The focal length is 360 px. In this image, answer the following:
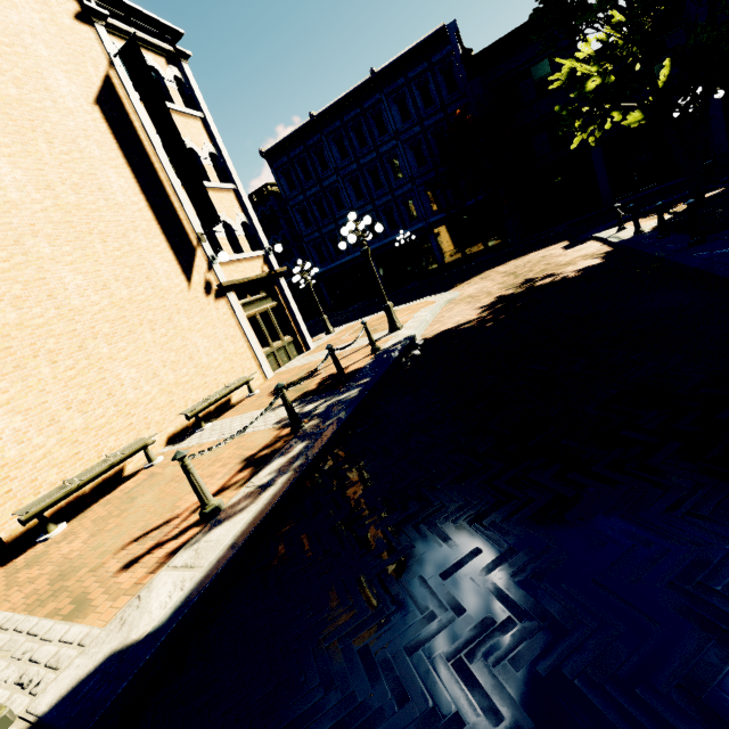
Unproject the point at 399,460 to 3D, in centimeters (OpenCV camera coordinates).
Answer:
(40, 110, 416)

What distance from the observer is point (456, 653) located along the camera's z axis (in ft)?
6.56

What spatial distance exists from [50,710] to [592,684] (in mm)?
3499

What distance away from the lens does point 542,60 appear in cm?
2072

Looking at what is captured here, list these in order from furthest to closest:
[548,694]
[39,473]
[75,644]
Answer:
[39,473], [75,644], [548,694]

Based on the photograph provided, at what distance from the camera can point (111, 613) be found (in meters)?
3.39

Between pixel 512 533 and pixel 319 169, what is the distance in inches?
1190

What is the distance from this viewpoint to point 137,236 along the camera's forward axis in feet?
31.3

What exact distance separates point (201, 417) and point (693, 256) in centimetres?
1127

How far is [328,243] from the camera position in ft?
97.4

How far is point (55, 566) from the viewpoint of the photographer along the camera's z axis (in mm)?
4891

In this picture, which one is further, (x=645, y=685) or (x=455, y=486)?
(x=455, y=486)

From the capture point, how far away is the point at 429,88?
2338 centimetres

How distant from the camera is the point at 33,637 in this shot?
3.47 meters

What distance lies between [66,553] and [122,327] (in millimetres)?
5187

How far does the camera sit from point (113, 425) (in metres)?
7.95

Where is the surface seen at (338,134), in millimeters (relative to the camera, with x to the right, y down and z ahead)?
(-1851, -16578, 26328)

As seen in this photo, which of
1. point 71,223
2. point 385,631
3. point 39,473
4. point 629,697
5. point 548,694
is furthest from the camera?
point 71,223

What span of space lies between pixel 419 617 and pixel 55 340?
8.65 meters

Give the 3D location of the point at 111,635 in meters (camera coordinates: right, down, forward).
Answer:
(-2.13, 2.27, 3.06)

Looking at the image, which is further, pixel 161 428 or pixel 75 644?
pixel 161 428

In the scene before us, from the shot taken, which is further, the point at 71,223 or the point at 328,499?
the point at 71,223

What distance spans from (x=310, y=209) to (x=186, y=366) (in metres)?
22.8
